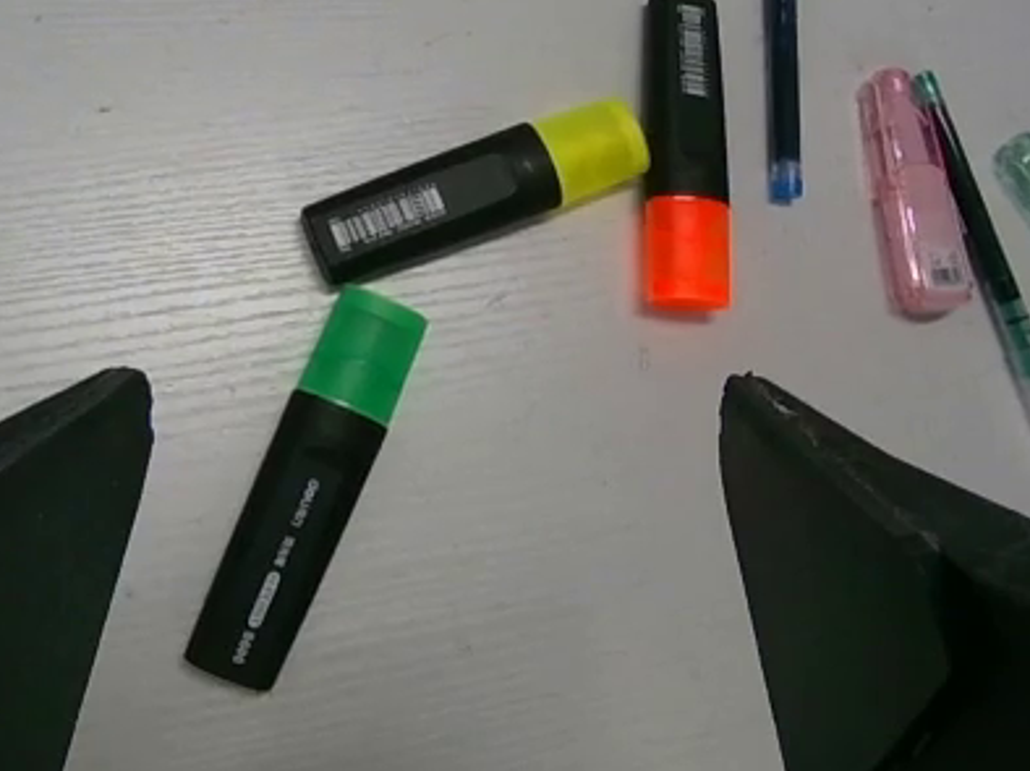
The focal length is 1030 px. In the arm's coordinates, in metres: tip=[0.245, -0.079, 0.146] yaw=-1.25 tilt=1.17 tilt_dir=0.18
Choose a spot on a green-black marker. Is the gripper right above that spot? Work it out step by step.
Green-black marker: at (338, 414)
Where the gripper would land: (303, 462)
Error right in the image ≈ 0.008 m
Error up in the image ≈ 0.012 m
Image right, in the arm's axes = (cos(yaw), sin(yaw)) = (cos(-1.25), sin(-1.25)) = (0.315, -0.949)
Image up, in the arm's axes = (-sin(yaw), cos(yaw)) = (0.949, 0.315)
Move = error right × image right + error up × image up = 0.008 × (0.315, -0.949) + 0.012 × (0.949, 0.315) = (0.014, -0.004) m
Target = tip + move = (0.245, -0.079) + (0.014, -0.004) = (0.259, -0.083) m
Length of the move = √(0.014² + (-0.004)²) = 0.015 m
Lined up (within 0.02 m)? 0.015 < 0.02, so yes
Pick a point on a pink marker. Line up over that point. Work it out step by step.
Pink marker: at (918, 228)
Where the gripper would land: (303, 462)
Error right in the image ≈ 0.200 m
Error up in the image ≈ 0.081 m
Image right, in the arm's axes = (cos(yaw), sin(yaw)) = (cos(-1.25), sin(-1.25)) = (0.315, -0.949)
Image up, in the arm's axes = (-sin(yaw), cos(yaw)) = (0.949, 0.315)
Move = error right × image right + error up × image up = 0.200 × (0.315, -0.949) + 0.081 × (0.949, 0.315) = (0.140, -0.164) m
Target = tip + move = (0.245, -0.079) + (0.140, -0.164) = (0.385, -0.243) m
Length of the move = √(0.140² + (-0.164)²) = 0.216 m
Lined up before moving (within 0.02 m)? 0.216 ≥ 0.02, so no
